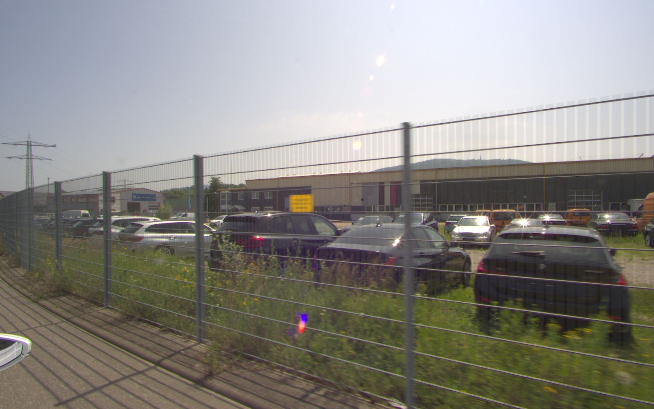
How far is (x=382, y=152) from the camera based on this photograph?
2.51 meters

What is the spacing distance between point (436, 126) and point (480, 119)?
0.28m

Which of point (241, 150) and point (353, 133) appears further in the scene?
point (241, 150)

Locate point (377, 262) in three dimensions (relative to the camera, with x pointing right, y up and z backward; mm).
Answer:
(684, -673, -4545)

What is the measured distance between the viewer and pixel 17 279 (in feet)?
24.3

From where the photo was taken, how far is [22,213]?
31.0 feet

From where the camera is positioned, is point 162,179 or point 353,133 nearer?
point 353,133

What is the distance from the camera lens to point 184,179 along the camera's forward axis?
3969mm

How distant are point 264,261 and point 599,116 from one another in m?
4.54

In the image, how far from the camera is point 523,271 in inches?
166

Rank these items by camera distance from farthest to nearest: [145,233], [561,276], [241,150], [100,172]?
[145,233], [100,172], [561,276], [241,150]

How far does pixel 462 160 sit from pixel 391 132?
0.66 m

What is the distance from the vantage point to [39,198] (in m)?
7.81

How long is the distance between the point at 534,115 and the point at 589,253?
0.82 m

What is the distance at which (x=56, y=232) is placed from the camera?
690 cm

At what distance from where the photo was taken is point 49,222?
7212mm

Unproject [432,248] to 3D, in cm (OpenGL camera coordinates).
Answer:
(72, -25, -229)

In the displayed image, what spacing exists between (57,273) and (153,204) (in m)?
3.41

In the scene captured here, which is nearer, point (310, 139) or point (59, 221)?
point (310, 139)

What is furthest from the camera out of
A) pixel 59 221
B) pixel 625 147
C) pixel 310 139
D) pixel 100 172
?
pixel 59 221

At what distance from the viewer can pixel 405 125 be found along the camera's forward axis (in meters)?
2.39

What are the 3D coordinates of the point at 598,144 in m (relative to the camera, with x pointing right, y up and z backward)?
(1.51, 0.36, -1.86)

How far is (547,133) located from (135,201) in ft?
16.0
